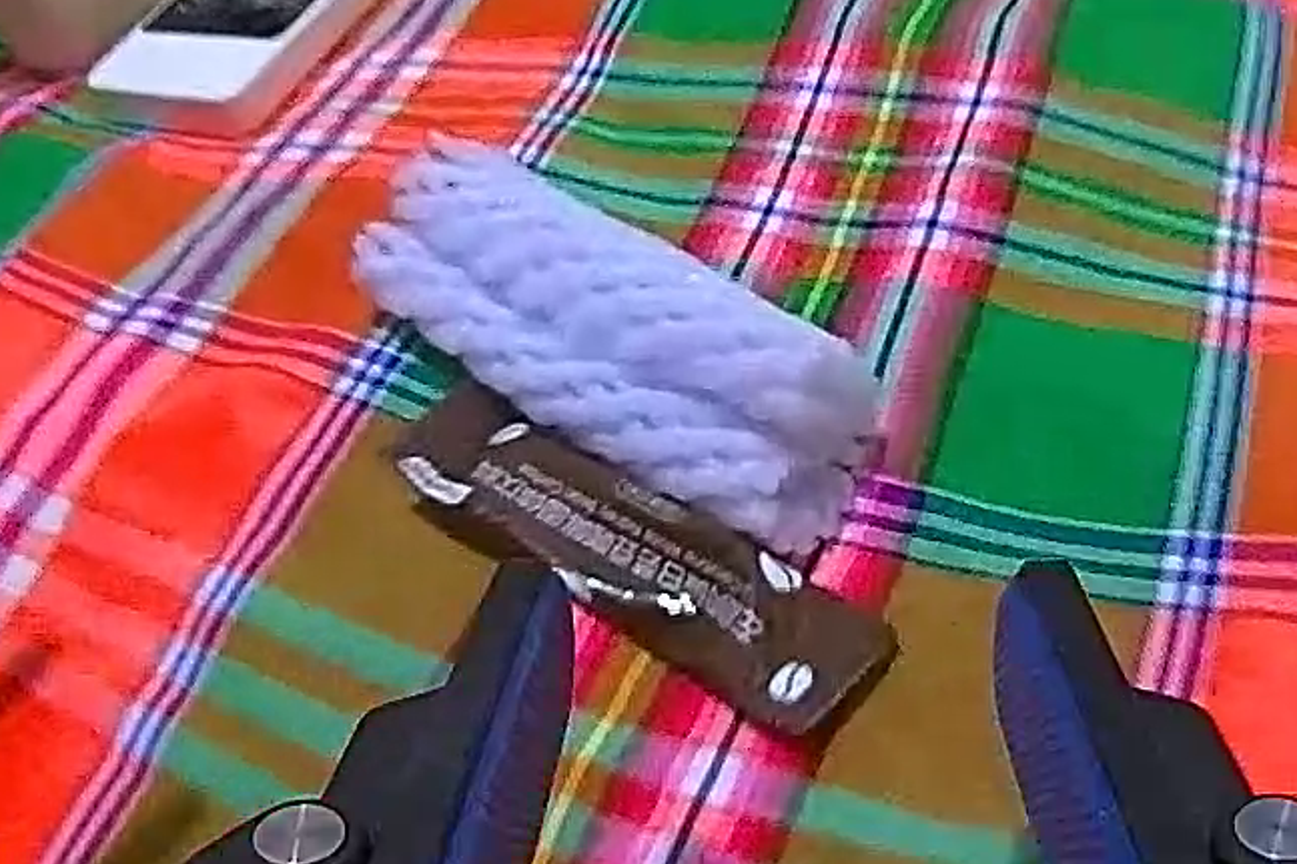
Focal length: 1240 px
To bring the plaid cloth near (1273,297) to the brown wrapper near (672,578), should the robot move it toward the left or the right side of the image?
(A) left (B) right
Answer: (A) left
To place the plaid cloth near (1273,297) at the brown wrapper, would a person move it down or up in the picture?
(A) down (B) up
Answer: (A) down
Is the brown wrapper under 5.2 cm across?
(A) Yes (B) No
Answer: (A) Yes
